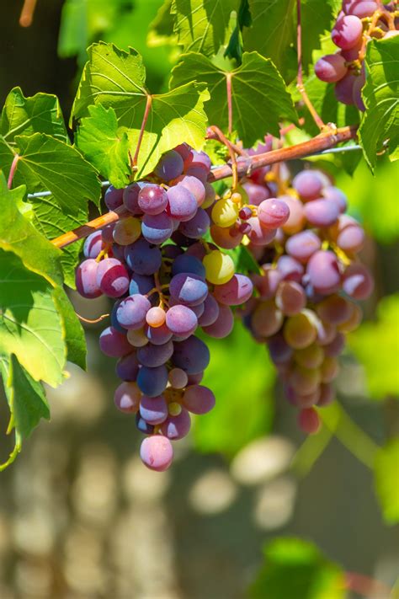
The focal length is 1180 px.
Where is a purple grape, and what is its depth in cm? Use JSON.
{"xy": [324, 272], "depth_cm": 82.7}
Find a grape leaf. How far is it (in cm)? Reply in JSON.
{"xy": [133, 99], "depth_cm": 64.2}
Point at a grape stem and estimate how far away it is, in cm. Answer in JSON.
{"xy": [223, 173], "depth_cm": 66.2}
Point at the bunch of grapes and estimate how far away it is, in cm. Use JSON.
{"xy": [162, 298], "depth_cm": 64.5}
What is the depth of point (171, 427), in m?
0.671
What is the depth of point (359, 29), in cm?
67.5
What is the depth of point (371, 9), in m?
0.684
